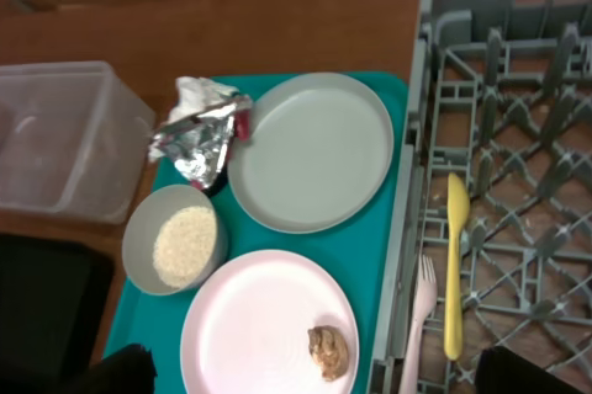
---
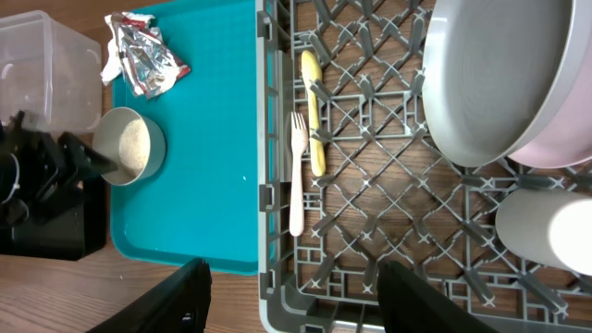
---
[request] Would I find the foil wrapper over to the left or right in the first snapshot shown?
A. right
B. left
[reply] B.
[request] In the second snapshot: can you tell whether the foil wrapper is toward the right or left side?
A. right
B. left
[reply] B.
